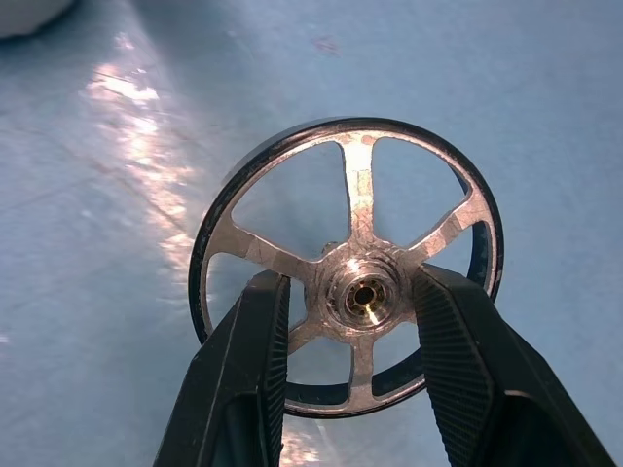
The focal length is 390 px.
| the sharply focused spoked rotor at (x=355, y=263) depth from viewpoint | 9.2 centimetres |
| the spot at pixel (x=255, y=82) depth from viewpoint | 20.0 centimetres |
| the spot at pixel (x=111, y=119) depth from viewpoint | 17.3 centimetres |
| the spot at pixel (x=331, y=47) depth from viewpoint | 21.5 centimetres |
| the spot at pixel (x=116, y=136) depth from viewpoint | 17.4 centimetres |
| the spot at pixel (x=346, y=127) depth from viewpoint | 8.7 centimetres |
